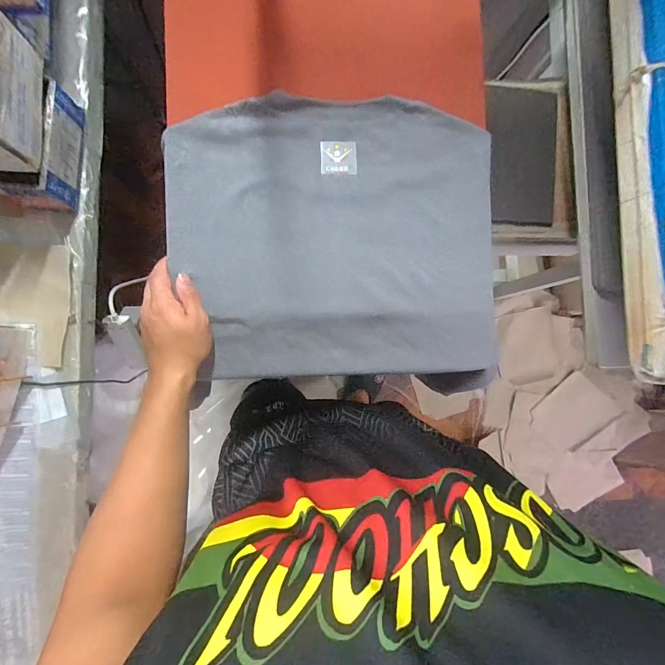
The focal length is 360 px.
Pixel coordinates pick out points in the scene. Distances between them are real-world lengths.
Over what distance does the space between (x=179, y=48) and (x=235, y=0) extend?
0.300ft

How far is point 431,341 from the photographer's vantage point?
0.456 metres

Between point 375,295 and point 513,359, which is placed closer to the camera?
point 375,295

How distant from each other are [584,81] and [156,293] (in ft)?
2.085

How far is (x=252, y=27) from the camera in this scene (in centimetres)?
44.8

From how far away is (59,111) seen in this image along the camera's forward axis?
49.7 cm

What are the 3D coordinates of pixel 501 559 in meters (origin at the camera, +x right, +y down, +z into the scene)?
(0.093, 0.124, 0.196)

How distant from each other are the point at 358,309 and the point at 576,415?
1342 millimetres

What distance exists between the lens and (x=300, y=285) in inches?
17.25

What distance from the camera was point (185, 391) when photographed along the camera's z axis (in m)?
0.391

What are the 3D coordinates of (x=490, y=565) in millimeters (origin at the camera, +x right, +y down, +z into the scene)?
(84, 124, 191)

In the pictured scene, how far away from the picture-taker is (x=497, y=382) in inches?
54.18

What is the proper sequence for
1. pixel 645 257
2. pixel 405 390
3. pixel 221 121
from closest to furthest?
pixel 645 257 < pixel 221 121 < pixel 405 390

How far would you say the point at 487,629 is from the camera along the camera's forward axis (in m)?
0.162

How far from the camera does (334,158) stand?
1.452 ft

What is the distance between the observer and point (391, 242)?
0.448 metres

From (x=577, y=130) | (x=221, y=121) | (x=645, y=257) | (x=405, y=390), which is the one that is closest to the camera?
(x=645, y=257)

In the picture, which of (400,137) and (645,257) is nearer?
(645,257)

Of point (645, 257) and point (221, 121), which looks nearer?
point (645, 257)

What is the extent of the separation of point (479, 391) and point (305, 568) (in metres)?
1.341

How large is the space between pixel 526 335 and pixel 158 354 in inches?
52.51

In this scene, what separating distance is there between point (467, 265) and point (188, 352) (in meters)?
0.349

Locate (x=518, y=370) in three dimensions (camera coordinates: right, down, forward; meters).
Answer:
(0.708, 0.146, 1.365)
